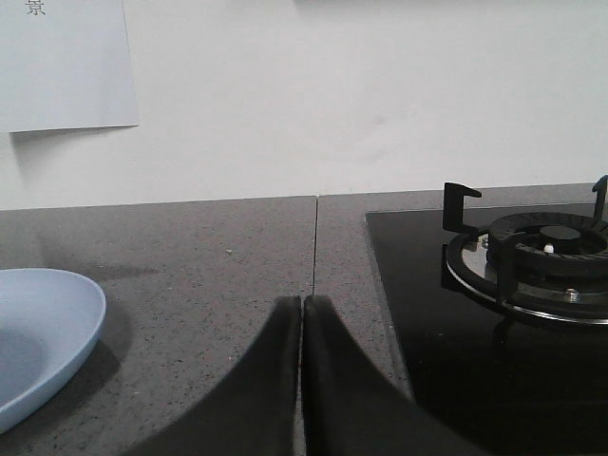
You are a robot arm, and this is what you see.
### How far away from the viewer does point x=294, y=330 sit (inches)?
The estimated depth of point x=294, y=330 from the camera is 3.8 inches.

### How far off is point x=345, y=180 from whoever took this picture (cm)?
The distance from the camera to point x=345, y=180 is 66.8 centimeters.

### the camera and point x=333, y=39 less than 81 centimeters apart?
Yes.

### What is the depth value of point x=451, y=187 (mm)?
Along the camera's viewing axis, point x=451, y=187 is 470 millimeters out.

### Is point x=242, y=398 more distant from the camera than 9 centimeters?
No.

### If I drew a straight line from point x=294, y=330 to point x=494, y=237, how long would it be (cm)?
Straight-line distance, point x=294, y=330 to point x=494, y=237: 34.1 centimeters.

